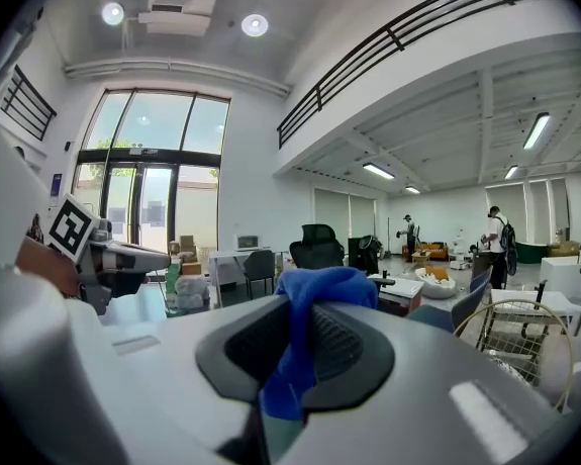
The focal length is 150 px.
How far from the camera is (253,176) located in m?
3.191

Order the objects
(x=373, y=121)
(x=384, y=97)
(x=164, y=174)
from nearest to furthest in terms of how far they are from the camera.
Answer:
(x=384, y=97), (x=373, y=121), (x=164, y=174)

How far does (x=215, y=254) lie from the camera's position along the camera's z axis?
204.8 cm

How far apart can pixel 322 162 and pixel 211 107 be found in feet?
10.043

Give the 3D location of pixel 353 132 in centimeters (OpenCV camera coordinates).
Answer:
(92.6, -148.9, 190.4)

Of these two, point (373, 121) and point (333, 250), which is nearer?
point (333, 250)

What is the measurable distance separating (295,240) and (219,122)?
3.416 m

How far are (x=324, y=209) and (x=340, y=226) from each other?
0.803 m

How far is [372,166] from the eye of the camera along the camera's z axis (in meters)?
2.492

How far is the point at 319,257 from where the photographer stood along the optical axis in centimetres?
118.8

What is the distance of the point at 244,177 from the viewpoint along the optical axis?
3.105 m

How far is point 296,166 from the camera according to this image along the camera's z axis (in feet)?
11.458

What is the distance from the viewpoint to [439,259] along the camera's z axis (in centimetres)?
380.7

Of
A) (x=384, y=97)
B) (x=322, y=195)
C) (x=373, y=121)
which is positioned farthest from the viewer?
(x=322, y=195)

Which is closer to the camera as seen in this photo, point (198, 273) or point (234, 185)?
point (198, 273)

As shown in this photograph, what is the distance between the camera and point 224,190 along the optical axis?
296.4cm

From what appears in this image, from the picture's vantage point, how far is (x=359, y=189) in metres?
4.840

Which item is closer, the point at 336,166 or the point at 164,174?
the point at 164,174

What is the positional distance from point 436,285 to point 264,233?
3.542 metres

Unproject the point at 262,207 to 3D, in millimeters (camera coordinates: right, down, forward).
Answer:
(-628, -544, 3315)

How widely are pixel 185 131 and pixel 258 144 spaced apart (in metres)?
1.703

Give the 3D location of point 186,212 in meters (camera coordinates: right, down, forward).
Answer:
(-2.181, -0.387, 2.860)

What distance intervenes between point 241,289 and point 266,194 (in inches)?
80.24
